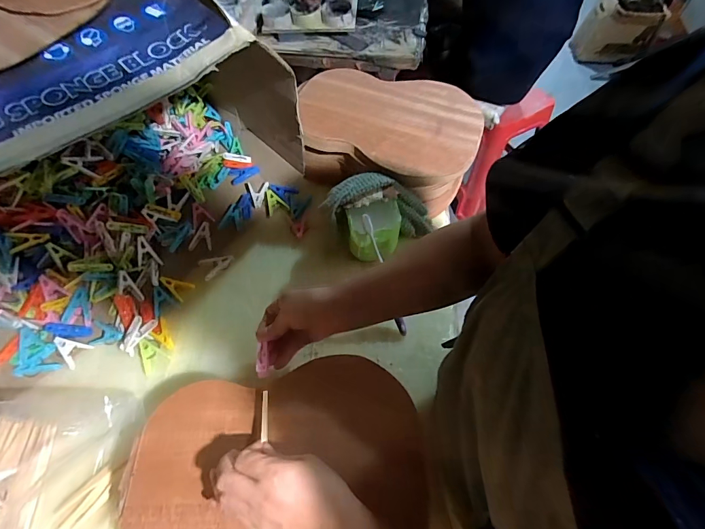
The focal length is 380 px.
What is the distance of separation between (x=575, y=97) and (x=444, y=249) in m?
2.325

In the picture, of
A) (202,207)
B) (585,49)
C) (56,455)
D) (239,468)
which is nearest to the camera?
(239,468)

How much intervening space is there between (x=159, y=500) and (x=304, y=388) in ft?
0.620

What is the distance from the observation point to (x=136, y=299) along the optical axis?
58.9 centimetres

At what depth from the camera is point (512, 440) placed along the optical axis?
232 mm

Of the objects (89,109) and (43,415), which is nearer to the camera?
(89,109)

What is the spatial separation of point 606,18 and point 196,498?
2.698m

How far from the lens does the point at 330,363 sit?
48.8cm

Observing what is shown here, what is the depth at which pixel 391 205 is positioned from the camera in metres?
0.587

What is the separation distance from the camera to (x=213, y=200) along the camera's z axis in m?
0.713

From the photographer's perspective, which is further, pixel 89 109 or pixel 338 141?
pixel 338 141

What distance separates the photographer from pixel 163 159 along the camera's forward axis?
0.716 m

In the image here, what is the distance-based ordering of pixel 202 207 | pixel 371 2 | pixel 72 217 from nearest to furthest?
pixel 72 217 → pixel 202 207 → pixel 371 2

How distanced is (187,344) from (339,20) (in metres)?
0.936

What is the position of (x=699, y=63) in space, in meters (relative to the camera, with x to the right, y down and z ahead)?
(0.178, -0.103, 0.197)

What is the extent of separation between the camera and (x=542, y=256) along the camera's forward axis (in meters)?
0.246

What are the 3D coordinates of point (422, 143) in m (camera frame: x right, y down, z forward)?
(0.116, -0.201, 0.636)

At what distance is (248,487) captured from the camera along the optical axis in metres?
0.365

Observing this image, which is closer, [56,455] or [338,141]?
[56,455]

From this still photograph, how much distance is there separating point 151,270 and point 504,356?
55.3cm

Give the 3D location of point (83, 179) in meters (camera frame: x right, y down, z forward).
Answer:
(-0.431, -0.136, 0.617)

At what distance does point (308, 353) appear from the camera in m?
0.564

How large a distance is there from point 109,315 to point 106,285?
0.155 feet
